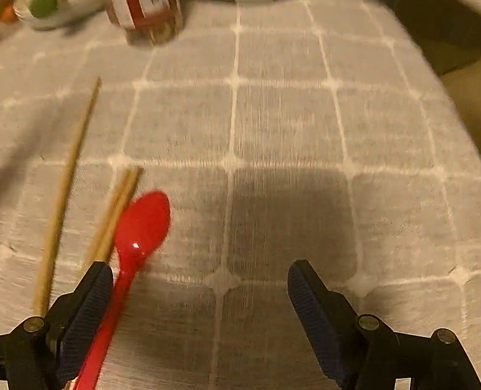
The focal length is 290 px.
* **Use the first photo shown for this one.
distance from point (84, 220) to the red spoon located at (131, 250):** 4 cm
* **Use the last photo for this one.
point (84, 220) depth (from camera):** 15 cm
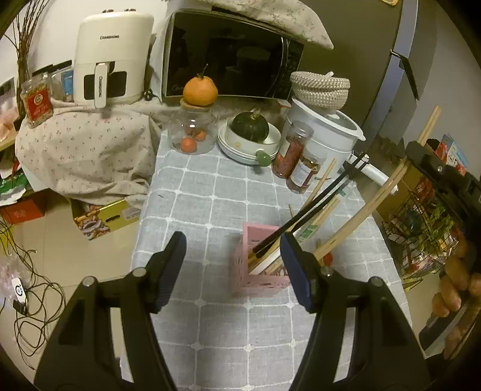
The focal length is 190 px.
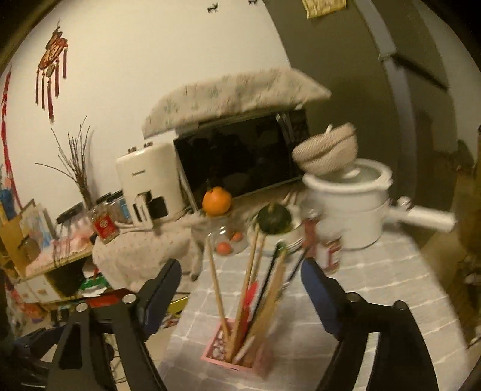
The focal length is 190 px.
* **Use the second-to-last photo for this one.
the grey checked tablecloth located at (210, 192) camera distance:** 38 cm
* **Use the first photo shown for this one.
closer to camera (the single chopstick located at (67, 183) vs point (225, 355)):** point (225, 355)
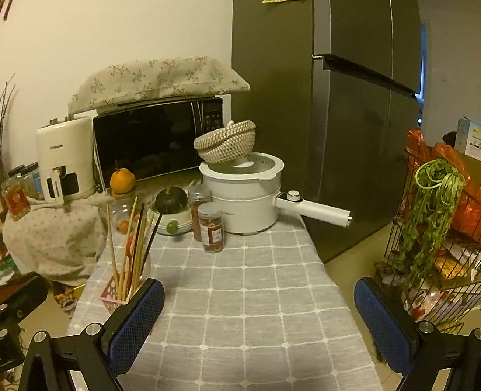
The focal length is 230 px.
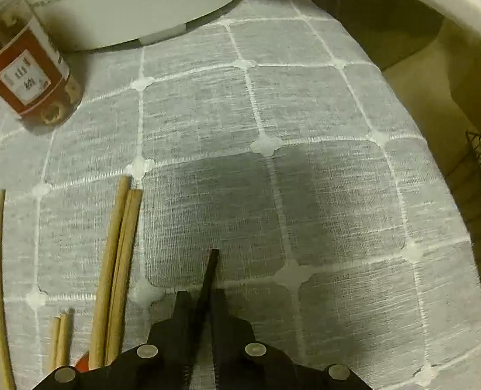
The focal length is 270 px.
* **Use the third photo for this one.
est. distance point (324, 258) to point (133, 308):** 36 cm
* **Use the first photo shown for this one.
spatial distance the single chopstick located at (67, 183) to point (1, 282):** 8 cm
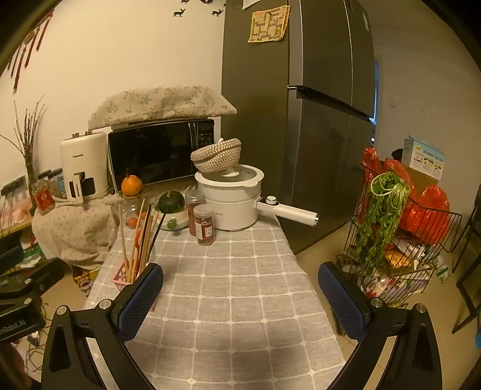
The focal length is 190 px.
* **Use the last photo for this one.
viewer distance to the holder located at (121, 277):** 32 cm
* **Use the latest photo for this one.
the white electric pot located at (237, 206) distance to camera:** 57 cm
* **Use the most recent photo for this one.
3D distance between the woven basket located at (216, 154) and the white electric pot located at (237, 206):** 17 cm
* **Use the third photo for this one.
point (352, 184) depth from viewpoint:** 35 cm
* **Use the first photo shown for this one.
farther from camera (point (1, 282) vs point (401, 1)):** point (401, 1)
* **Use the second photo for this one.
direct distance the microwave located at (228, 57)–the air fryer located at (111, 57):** 32 cm
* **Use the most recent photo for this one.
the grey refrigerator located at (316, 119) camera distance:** 60 cm
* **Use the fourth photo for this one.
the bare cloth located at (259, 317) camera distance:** 38 cm
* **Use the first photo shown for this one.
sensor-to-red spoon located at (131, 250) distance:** 14 cm
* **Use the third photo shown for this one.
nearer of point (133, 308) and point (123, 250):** point (133, 308)
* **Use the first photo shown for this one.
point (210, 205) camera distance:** 16 cm
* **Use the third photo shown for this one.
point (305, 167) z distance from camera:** 42 cm
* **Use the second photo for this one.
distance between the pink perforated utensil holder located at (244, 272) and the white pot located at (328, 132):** 37 cm
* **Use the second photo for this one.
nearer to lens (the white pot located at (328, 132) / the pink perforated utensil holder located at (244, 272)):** the pink perforated utensil holder
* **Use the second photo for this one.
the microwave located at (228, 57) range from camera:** 41 cm
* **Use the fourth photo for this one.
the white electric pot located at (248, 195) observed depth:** 56 cm
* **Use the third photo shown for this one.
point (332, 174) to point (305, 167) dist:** 7 cm
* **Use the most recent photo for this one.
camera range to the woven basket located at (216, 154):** 54 cm
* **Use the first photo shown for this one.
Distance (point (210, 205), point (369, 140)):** 11 cm
